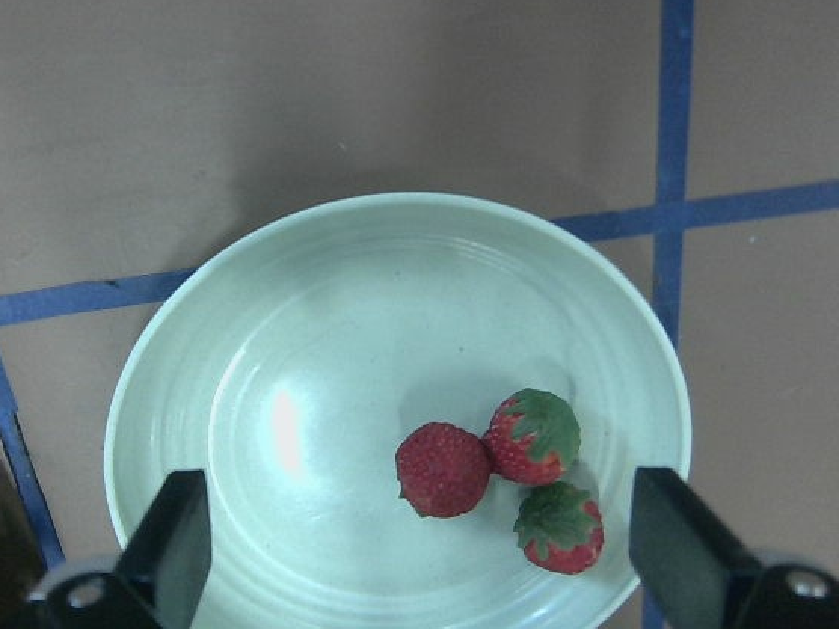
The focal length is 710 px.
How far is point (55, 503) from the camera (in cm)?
26.3
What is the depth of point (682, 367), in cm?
25.6
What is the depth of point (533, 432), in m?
0.229
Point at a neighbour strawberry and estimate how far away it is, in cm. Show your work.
Position in the image: (531, 438)
Endpoints: (514, 480), (553, 395)
Apparent span = √((553 - 514)² + (480 - 395)²) = 94 px
Actual span ≈ 3.1 cm
Distance from the camera = focal length · actual span / apparent span = 710 · 3.1 / 94 = 23.4 cm
